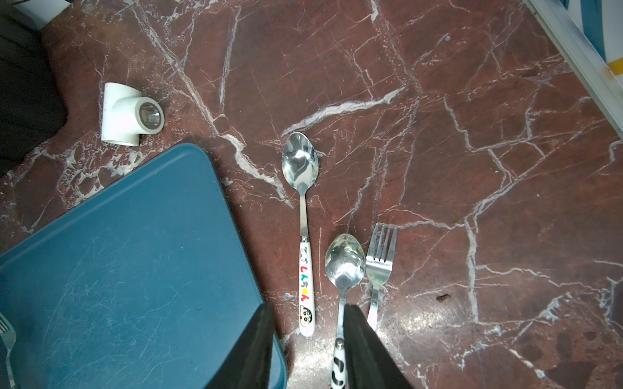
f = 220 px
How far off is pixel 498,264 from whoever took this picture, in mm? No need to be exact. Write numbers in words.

One hundred eighty-eight millimetres

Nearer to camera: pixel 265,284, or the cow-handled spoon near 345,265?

The cow-handled spoon near 345,265

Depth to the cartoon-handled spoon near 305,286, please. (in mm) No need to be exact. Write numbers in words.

Two hundred nine millimetres

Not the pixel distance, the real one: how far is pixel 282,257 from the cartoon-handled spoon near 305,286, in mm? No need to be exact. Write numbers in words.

Thirty-seven millimetres

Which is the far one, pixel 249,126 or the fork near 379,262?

Pixel 249,126

